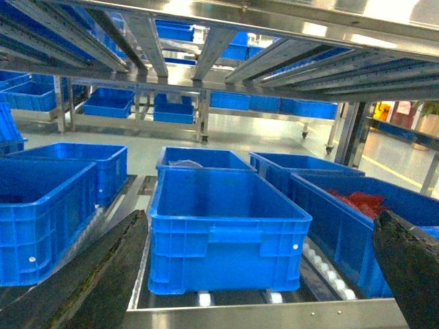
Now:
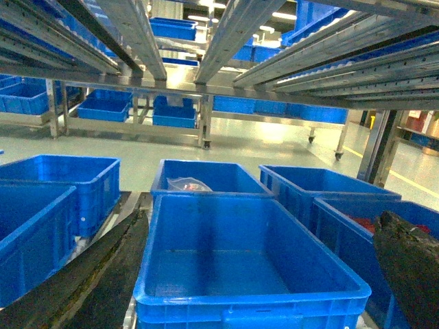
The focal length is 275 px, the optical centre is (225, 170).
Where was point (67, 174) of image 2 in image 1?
[82, 159]
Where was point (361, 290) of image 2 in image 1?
[305, 218]
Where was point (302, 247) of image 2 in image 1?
[274, 203]
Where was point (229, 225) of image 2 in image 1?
[220, 194]
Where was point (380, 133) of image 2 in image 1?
[352, 122]
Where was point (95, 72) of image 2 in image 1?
[108, 70]
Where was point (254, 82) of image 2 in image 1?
[241, 78]
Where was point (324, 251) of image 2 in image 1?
[286, 201]
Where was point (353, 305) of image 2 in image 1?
[299, 228]
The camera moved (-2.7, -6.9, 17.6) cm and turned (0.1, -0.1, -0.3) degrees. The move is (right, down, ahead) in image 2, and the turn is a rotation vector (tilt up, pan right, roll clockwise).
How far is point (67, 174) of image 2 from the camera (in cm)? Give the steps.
Match in image 1: (82, 159)
Lens distortion: small
With the camera's turn undone = (82, 159) rotated by (-0.1, 0.1, 0.3) degrees = (83, 159)
Parallax in x = 83 − 67 = 16 px
Pixels from centre = 83 − 225 = -142 px
Depth = (focal length × move right − pixels from centre × move ahead) / parallax = (275 × (-2.7) − (-142) × 17.6) / 16 = (-742.5 − (-2499.2)) / 16 = 1756.7 / 16 = 109.8 cm
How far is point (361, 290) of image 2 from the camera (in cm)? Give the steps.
Match in image 1: (305, 218)
Lens distortion: small
With the camera's turn undone = (305, 218) rotated by (-0.1, 0.1, 0.3) degrees = (305, 219)
Parallax in y = 219 − 290 = -71 px
Pixels from centre = 219 − 170 = 49 px
Depth = (focal length × move down − pixels from centre × move ahead) / parallax = (275 × (-6.9) − 49 × 17.6) / (-71) = (-1897.5 − 862.4) / (-71) = -2759.9 / (-71) = 38.9 cm
